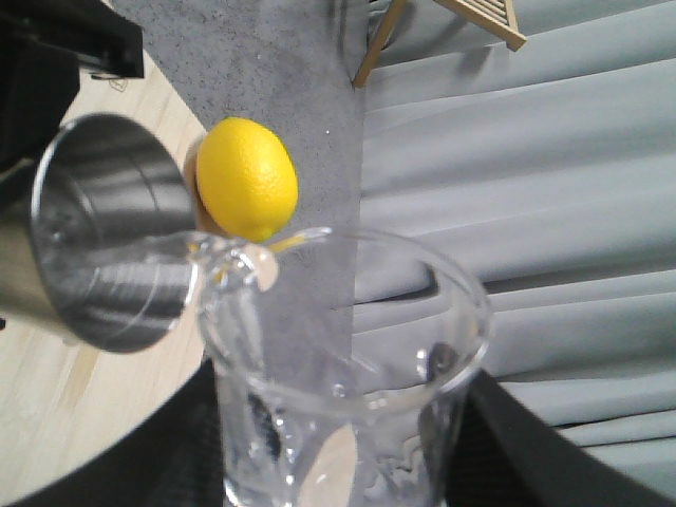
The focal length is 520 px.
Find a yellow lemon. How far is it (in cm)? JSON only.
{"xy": [247, 182], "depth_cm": 32.4}
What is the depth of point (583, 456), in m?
0.073
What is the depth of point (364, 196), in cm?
81.7
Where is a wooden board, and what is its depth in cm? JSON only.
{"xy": [71, 398], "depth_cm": 23.9}
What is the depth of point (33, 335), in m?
0.227
